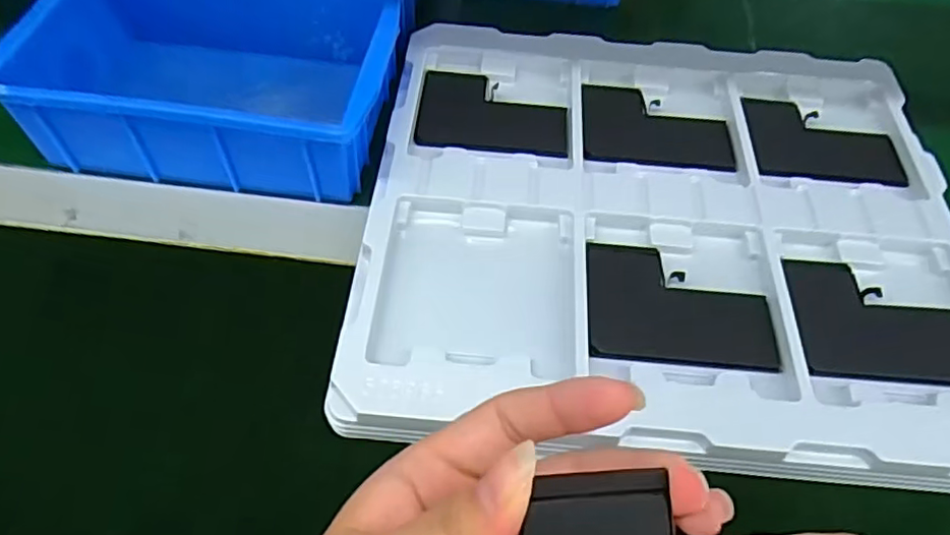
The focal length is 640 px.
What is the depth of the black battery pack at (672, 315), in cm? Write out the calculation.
Edges: (587, 302), (771, 318)
Real size: about 9.3 cm
Size in pixels = sqrt((771 - 587)^2 + (318 - 302)^2) = 185 px
Distance = focal length * real size / size in pixels = 640 * 9.3 / 185 = 32.2 cm
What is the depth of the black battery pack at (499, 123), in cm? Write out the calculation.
Edges: (417, 109), (567, 122)
Real size: about 9.4 cm
Size in pixels = sqrt((567 - 417)^2 + (122 - 109)^2) = 151 px
Distance = focal length * real size / size in pixels = 640 * 9.4 / 151 = 39.8 cm
